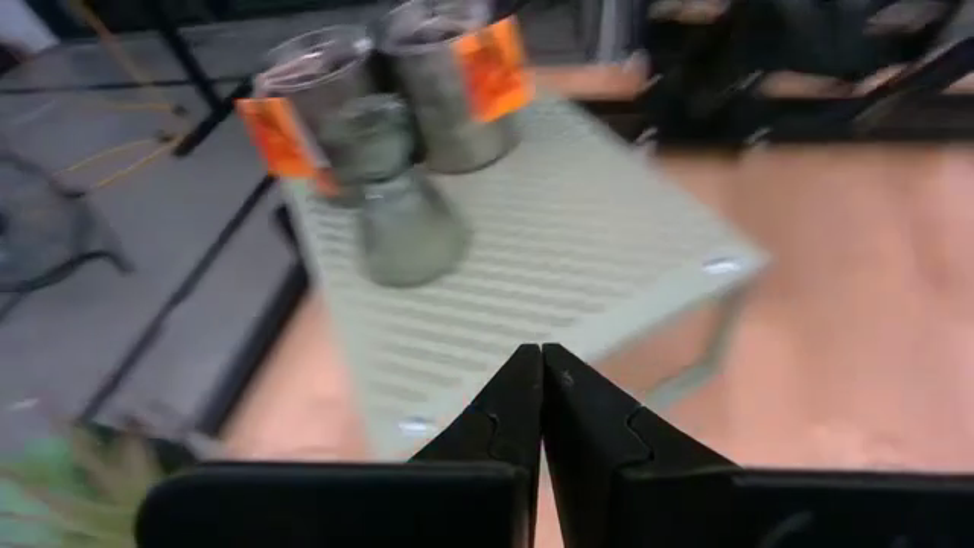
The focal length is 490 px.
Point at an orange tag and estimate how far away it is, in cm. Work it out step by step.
Position in the image: (489, 50)
Edges: (482, 29), (509, 113)
Apparent size = √((509 - 482)² + (113 - 29)²) = 88 px
Real size ≈ 5.0 cm
Depth = focal length · real size / apparent size = 490 · 5.0 / 88 = 27.8 cm
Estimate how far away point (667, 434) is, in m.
0.066
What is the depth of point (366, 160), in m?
0.258
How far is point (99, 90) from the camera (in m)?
3.283
